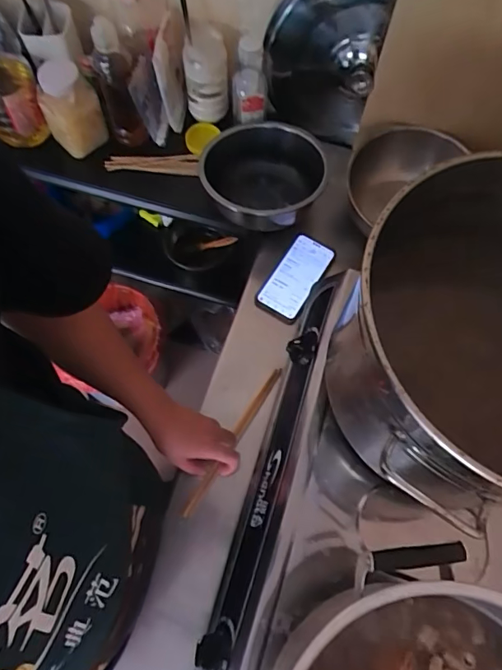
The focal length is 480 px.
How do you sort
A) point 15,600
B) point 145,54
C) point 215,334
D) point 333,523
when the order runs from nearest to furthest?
point 15,600 < point 333,523 < point 145,54 < point 215,334

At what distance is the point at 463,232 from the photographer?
2.032 ft

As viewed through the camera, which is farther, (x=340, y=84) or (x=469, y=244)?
(x=340, y=84)

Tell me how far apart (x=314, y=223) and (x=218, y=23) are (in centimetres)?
40.6

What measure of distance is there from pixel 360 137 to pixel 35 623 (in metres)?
0.902

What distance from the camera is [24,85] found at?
0.877 meters

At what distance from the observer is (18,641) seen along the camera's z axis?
0.303m

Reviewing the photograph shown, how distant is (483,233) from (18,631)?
62.9cm

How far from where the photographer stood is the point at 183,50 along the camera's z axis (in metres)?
0.863

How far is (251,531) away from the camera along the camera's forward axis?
0.654m

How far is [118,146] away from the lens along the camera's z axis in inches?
37.74

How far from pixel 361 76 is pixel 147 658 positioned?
0.977 m

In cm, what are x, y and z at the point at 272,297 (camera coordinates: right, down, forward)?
(3.9, -6.6, 84.1)

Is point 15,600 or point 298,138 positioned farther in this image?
point 298,138

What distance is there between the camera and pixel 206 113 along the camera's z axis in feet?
3.108

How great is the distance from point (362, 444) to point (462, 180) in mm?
343

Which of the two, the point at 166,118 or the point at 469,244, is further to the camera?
the point at 166,118

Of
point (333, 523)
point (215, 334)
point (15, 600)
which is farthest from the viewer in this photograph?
point (215, 334)

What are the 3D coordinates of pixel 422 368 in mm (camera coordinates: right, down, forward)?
(217, 42, 603)

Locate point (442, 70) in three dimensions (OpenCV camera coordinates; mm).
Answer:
(337, -466, 839)

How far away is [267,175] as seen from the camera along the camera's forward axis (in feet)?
3.120

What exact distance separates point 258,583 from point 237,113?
0.806m

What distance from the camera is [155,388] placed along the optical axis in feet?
2.058
